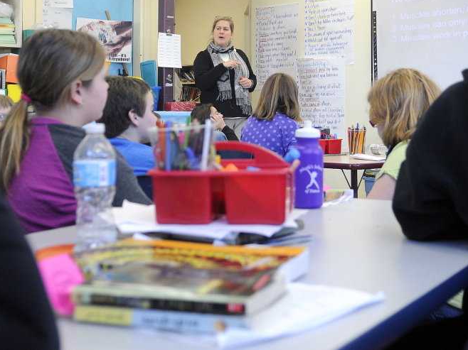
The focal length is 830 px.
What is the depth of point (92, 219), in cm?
139.1
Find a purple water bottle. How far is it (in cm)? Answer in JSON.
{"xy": [309, 168], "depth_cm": 175.6}
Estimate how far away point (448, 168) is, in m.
1.361
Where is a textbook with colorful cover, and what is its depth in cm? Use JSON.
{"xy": [183, 282], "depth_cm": 101.5}
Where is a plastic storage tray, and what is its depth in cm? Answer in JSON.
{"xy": [226, 189], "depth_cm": 135.7}
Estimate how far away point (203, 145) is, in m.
1.335
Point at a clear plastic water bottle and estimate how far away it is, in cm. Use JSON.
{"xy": [94, 189], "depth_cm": 139.0}
